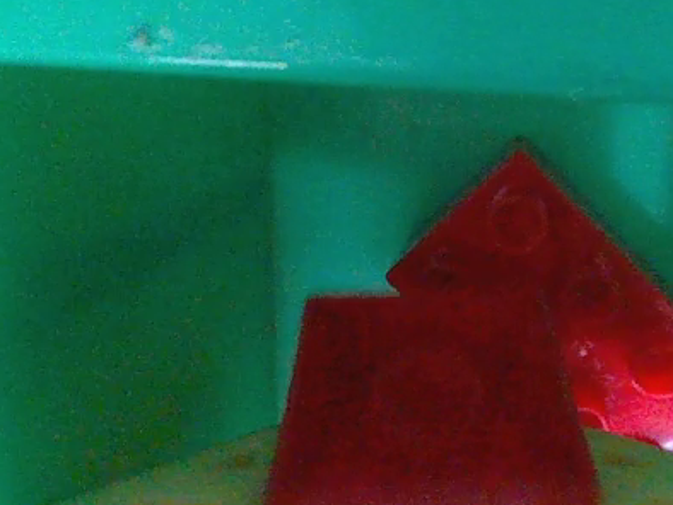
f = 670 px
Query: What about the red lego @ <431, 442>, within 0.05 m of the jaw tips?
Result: Yes.
